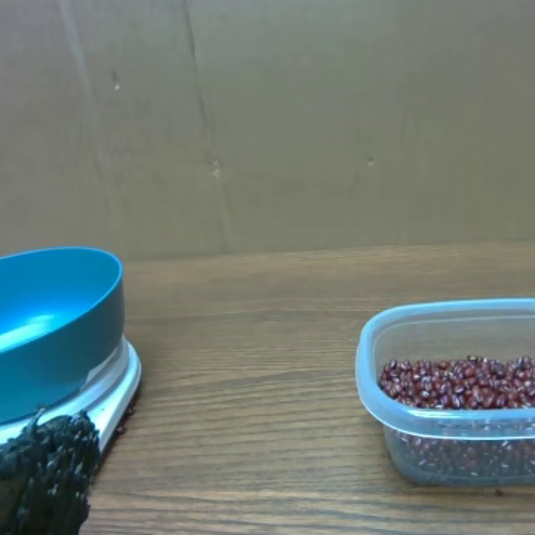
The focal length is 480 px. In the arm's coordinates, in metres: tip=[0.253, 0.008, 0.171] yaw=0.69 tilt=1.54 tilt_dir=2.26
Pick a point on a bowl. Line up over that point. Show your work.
Bowl: pixel (495, 446)
Spot straight below the gripper: below the image
Gap right in the image ≈ 0.077 m
Gap up in the image ≈ 0.120 m
Image right, in the arm's axes = (cos(yaw), sin(yaw)) = (cos(0.69), sin(0.69)) = (0.771, 0.637)
Image up, in the arm's axes = (-sin(yaw), cos(yaw)) = (-0.637, 0.771)
Move = gap right × image right + gap up × image up = 0.077 × (0.771, 0.637) + 0.120 × (-0.637, 0.771) = (-0.017, 0.142) m
New position = tip + move = (0.253, 0.008) + (-0.017, 0.142) = (0.236, 0.150) m
Distance to move = √((-0.017)² + 0.142²) = 0.143 m
Lined up before the move (within 0.02 m)? 0.143 ≥ 0.02, so no
